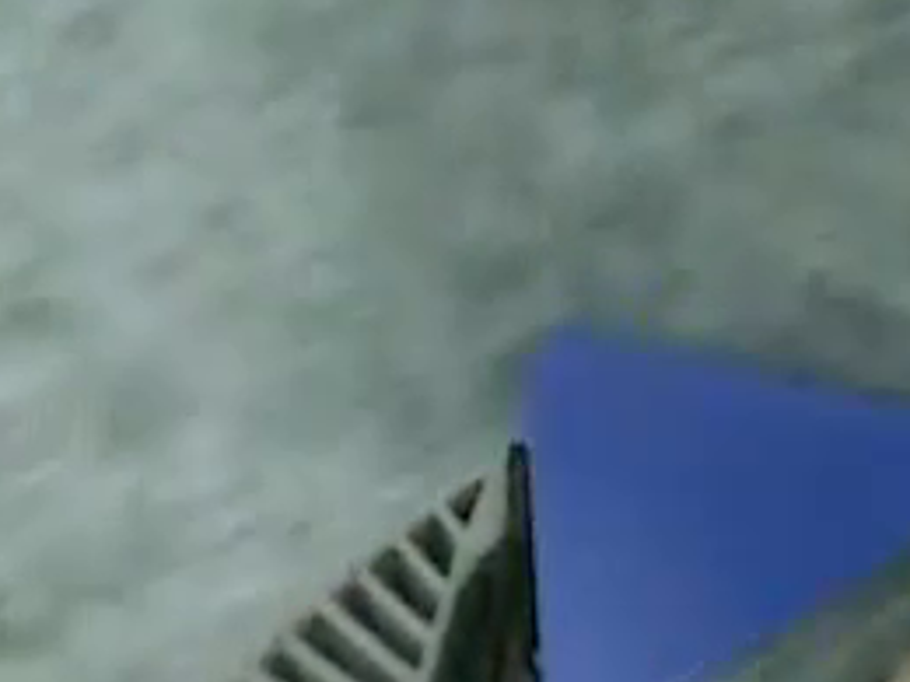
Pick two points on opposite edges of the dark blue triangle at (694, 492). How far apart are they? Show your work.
Actual size ≈ 3.2 cm
Opposite edges: (595, 336), (782, 631)
Size in the image = sqrt((782 - 595)^2 + (631 - 336)^2) = 349 px
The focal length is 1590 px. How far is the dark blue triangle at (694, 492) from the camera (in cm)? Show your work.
Depth = focal length * actual size / size in the image = 1590 * 3.2 / 349 = 14.6 cm
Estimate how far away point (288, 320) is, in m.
0.142
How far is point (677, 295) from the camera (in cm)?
14.3
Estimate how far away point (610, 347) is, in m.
0.143
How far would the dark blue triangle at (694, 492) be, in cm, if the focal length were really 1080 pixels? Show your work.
Depth = focal length * actual size / size in the image = 1080 * 3.2 / 349 = 9.9 cm
